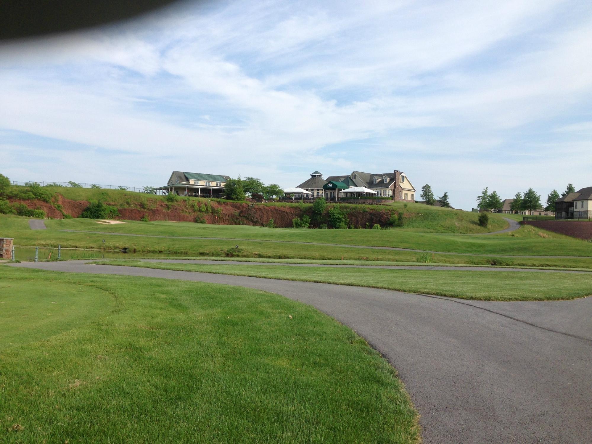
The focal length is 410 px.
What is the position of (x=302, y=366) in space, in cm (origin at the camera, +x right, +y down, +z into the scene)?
(10, 217, 611)

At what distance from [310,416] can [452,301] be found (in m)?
9.42

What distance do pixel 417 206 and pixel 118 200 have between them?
55150mm

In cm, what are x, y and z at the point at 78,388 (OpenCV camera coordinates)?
(-259, 198, 484)

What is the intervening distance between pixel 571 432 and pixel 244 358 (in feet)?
13.9

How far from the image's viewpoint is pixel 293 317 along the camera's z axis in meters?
9.34

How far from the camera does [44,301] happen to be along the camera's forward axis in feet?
29.1

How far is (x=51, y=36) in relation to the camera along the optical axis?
2484 millimetres

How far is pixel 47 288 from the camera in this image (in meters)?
10.7

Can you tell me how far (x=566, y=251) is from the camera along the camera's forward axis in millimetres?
38781

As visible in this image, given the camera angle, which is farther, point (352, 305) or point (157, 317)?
point (352, 305)

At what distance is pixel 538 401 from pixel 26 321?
8.10 m

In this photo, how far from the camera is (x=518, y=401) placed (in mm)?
5246

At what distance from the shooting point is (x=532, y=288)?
15.5m

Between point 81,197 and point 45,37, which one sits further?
point 81,197

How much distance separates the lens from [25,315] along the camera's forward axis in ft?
24.5

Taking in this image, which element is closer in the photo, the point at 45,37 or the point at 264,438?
the point at 45,37

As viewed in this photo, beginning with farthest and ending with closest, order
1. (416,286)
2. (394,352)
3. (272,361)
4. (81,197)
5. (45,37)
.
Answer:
(81,197)
(416,286)
(394,352)
(272,361)
(45,37)

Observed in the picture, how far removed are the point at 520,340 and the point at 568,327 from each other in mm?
2104

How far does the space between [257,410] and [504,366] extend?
440 cm

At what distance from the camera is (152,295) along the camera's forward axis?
11008 mm

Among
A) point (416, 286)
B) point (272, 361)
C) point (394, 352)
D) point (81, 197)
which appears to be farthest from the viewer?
point (81, 197)

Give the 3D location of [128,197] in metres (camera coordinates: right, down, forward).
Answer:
(-29.18, -4.20, 70.62)
